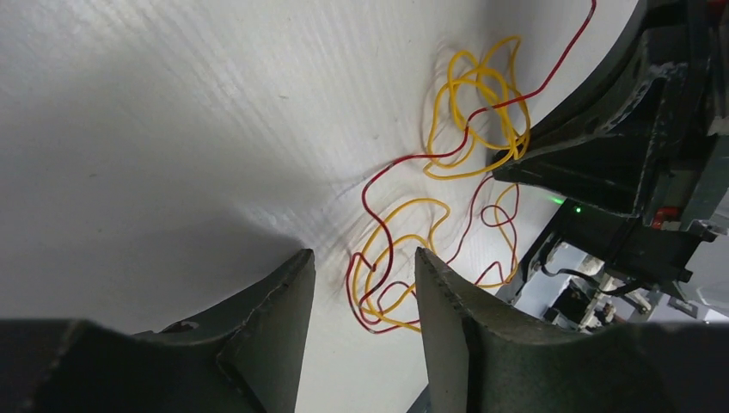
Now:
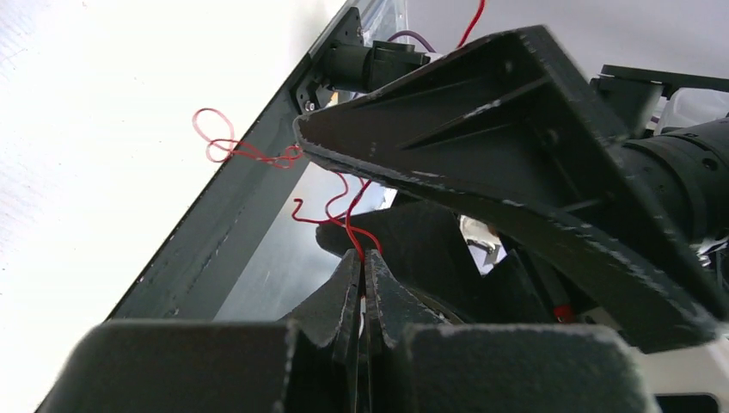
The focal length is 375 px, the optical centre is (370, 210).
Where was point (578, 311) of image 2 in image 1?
moved
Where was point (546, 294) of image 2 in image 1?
moved
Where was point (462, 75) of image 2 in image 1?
moved
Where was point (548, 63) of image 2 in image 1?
moved
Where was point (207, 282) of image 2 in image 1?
out of view
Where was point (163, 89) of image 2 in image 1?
hidden
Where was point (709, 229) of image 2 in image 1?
moved
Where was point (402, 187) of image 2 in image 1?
moved
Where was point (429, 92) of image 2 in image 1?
moved
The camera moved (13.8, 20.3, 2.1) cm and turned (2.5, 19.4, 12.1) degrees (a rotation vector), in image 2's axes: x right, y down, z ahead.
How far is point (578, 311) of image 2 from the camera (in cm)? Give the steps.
In image 1: it moved, so can't triangulate
Depth by eye ≈ 15.0 cm
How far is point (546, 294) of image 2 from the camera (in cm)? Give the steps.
In image 1: it moved, so can't triangulate
Depth by eye ≈ 15.9 cm
